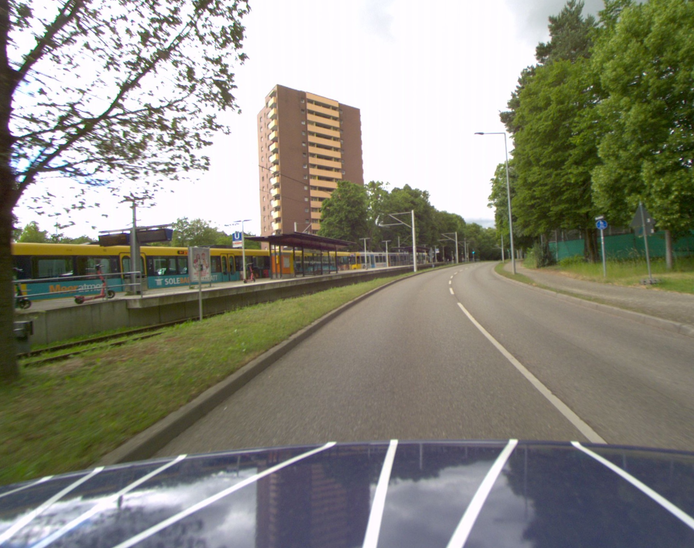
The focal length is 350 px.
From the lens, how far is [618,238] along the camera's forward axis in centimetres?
2346

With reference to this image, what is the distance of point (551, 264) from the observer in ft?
85.1

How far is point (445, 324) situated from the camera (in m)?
8.29

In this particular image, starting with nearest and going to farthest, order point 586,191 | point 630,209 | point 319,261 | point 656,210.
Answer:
1. point 656,210
2. point 630,209
3. point 586,191
4. point 319,261

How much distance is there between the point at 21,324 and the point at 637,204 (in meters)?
21.2

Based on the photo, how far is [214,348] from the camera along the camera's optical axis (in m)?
6.56

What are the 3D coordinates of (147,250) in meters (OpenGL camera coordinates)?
(-10.89, 1.32, -21.55)

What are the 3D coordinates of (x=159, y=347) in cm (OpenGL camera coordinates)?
(-349, -140, -737)

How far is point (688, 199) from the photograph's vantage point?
39.9 ft

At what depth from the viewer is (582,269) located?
17534 millimetres

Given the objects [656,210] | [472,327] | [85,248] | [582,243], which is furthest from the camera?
[582,243]

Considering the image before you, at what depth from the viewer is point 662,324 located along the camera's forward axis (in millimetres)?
6261

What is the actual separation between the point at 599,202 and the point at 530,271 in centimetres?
1045

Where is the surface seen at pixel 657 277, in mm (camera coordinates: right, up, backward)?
(12643, -165, -12682)

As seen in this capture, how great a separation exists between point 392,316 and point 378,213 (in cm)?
6237

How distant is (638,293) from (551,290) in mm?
2833

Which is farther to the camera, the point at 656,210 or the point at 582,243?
the point at 582,243

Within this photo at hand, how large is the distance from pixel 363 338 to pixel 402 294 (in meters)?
7.83

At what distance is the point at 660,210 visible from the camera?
40.0ft

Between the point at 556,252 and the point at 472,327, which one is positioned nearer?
the point at 472,327

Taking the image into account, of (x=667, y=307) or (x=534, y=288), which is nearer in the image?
(x=667, y=307)

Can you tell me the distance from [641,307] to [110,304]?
16.2 m

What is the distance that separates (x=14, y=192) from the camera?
4.62m
